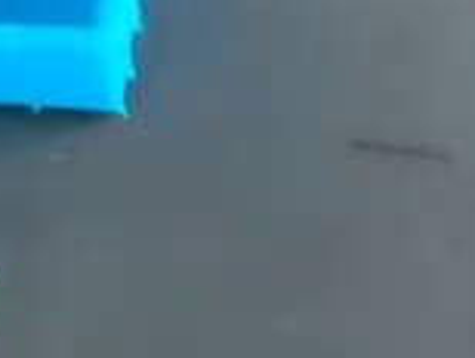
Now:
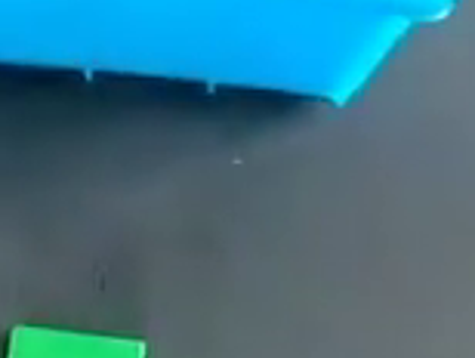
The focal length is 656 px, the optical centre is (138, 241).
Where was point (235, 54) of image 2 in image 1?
[34, 86]
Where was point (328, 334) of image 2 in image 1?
[102, 267]
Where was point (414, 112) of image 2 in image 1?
[179, 116]
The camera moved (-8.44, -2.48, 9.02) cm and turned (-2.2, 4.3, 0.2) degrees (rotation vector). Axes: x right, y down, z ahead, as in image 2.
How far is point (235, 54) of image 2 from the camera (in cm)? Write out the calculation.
Same point in image 1: (34, 86)
Lens distortion: too large to triangulate
Depth by eye ~ 15.7 cm
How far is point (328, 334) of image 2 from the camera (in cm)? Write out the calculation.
Same point in image 1: (102, 267)
Lens distortion: too large to triangulate
Depth by eye ~ 16.9 cm
